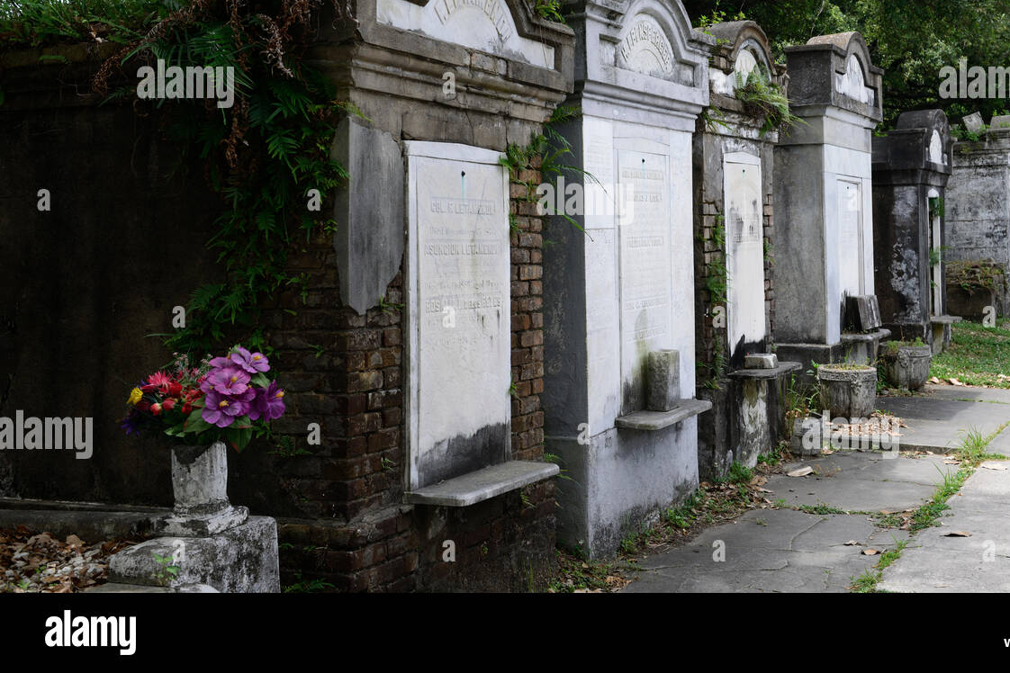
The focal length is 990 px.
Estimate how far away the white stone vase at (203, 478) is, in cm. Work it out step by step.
Opposite edges: (200, 445), (200, 515)
Actual size: about 24.5 cm
Size in pixels = 515 - 445 = 70 px
Depth = focal length * actual size / size in pixels = 990 * 24.5 / 70 = 346.5 cm
